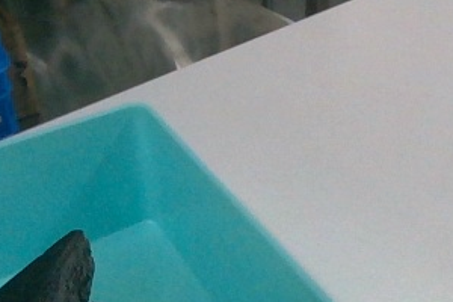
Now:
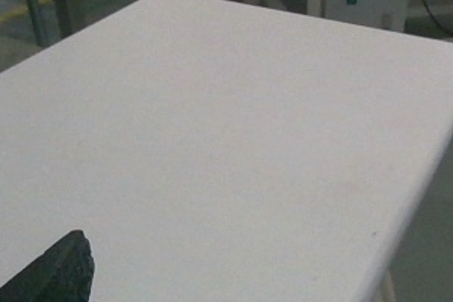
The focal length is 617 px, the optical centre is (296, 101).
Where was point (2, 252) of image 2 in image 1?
[315, 164]
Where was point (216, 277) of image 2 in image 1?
out of view
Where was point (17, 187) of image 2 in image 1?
[318, 117]
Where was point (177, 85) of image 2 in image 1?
[447, 56]
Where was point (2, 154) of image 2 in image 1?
[302, 89]
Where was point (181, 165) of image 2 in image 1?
out of view
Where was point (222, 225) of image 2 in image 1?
out of view
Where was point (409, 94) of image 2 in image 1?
out of view
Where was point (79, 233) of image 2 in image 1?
on the gripper
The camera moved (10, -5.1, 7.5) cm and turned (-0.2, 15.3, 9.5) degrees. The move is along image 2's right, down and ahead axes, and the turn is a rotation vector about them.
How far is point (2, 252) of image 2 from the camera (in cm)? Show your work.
Same point in image 1: (315, 164)
Lens distortion: small
Corrected for the turn = (315, 164) rotated by (0.2, -15.3, -9.5) degrees = (159, 173)
Disparity in x = 159 - 2 = 157 px
Pixels from centre = 159 - 296 = -137 px
Depth = (focal length × move right - pixels from centre × move ahead) / disparity = (617 × 10 - (-137) × 7.5) / 157 = (6170 - (-1027.5)) / 157 = 7197.5 / 157 = 45.8 cm
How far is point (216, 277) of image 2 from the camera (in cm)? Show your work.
Same point in image 1: out of view, so can't triangulate
Estimated depth ≈ 43.3 cm
